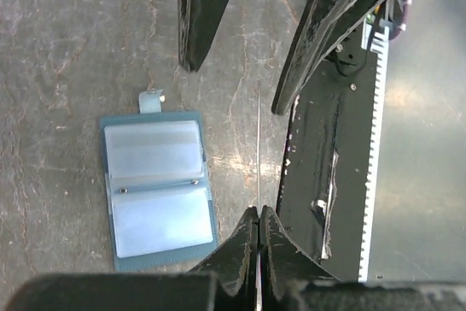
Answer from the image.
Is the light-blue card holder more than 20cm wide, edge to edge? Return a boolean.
false
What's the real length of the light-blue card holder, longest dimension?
18.1cm
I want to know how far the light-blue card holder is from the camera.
34.2cm
